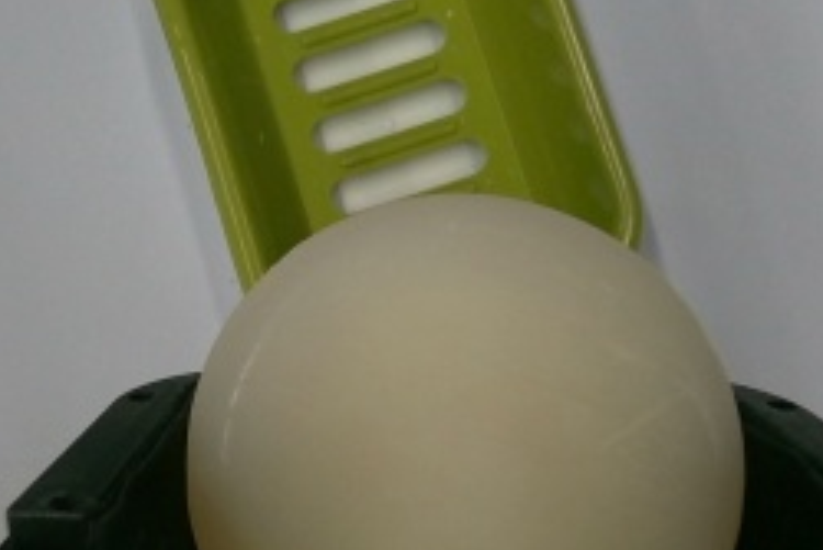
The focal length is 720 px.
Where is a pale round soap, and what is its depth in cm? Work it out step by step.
Pixel: (469, 436)
Edges: (193, 445), (737, 495)
Apparent span = sqrt((737 - 193)^2 + (495 - 445)^2) = 546 px
Actual span ≈ 6.1 cm
Distance = focal length * actual span / apparent span = 720 * 6.1 / 546 = 8.0 cm
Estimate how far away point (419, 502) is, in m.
0.075
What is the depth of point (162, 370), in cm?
20.0
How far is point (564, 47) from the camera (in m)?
0.165
